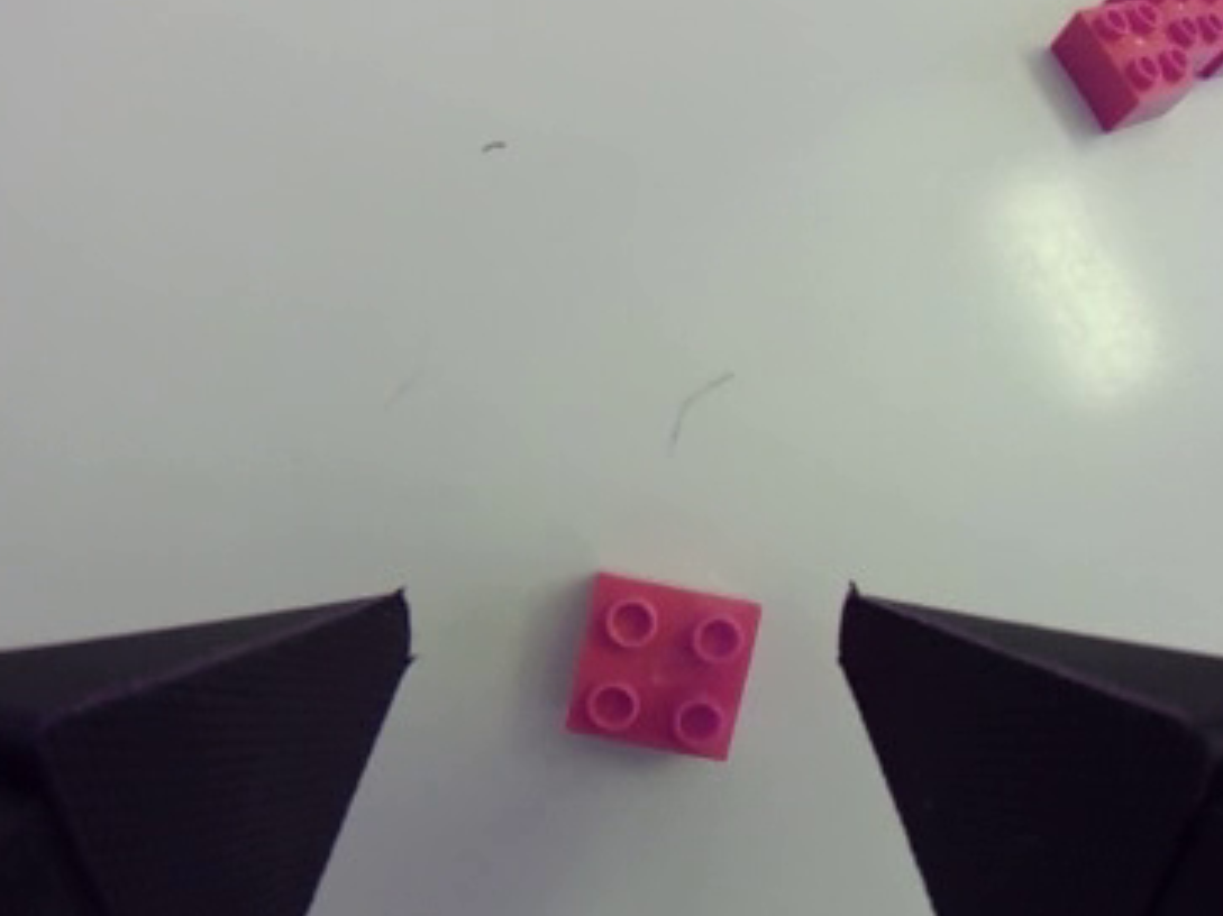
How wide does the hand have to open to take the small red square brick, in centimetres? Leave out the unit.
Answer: 3.2
